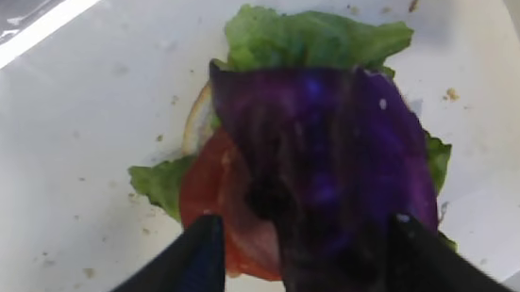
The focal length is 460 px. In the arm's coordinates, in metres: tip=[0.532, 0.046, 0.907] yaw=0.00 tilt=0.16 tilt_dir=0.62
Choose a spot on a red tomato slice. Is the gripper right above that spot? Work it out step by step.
Red tomato slice: at (212, 188)
Spot straight below the gripper: (307, 248)
Error right in the image ≈ -0.025 m
Error up in the image ≈ 0.005 m
Image right, in the arm's axes = (cos(yaw), sin(yaw)) = (cos(0.00), sin(0.00)) = (1.000, 0.000)
Image up, in the arm's axes = (-sin(yaw), cos(yaw)) = (0.000, 1.000)
Move = error right × image right + error up × image up = -0.025 × (1.000, 0.000) + 0.005 × (0.000, 1.000) = (-0.025, 0.005) m
Goal = tip + move = (0.532, 0.046) + (-0.025, 0.005) = (0.507, 0.051) m
Distance to move = √((-0.025)² + 0.005²) = 0.025 m
Lined up (within 0.02 m)? 0.025 ≥ 0.02, so no
